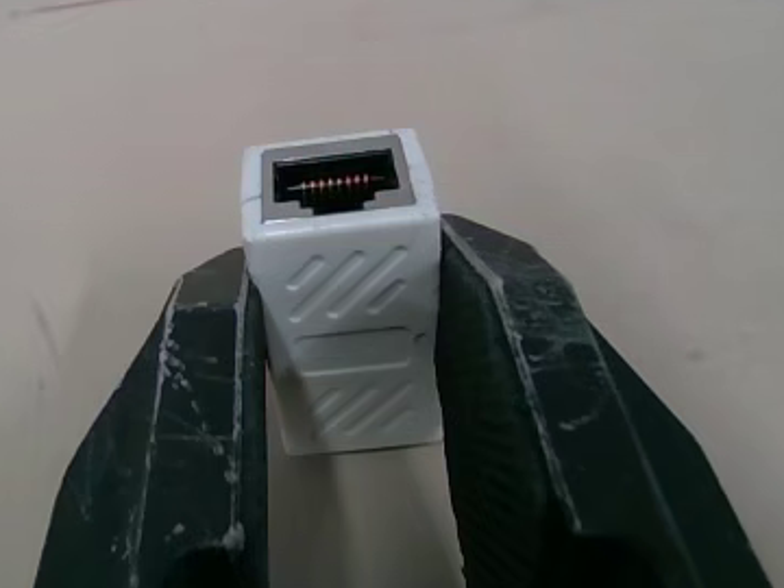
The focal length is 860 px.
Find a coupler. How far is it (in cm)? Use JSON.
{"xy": [340, 288], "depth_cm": 8.8}
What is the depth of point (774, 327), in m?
0.11
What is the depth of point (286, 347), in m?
0.09
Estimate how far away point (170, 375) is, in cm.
7.0
